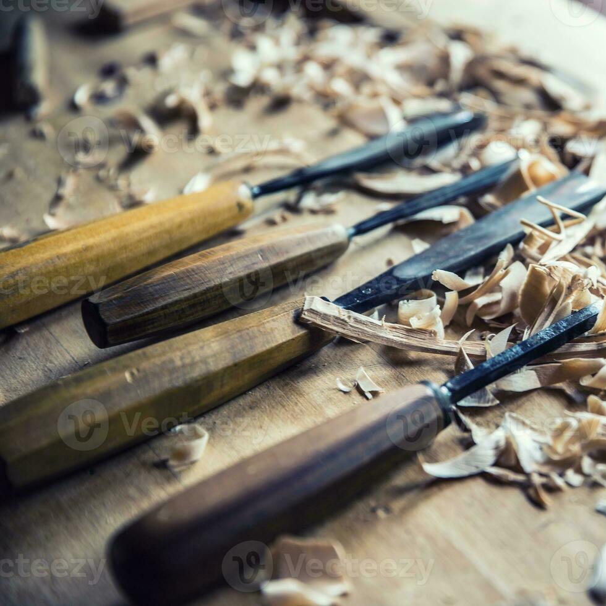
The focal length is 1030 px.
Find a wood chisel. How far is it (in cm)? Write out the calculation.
Position in the image: (242, 269)
Edges: (85, 327), (514, 164)
Size in pixels = √((514 - 85)² + (327 - 164)²) = 459 px
Physical size ≈ 18.3 cm
Depth = focal length · physical size / size in pixels = 1030 · 18.3 / 459 = 41.1 cm
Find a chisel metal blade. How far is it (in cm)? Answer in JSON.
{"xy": [584, 319], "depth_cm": 39.9}
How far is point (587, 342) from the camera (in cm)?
40.8
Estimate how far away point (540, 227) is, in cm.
45.3
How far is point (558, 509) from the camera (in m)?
0.36
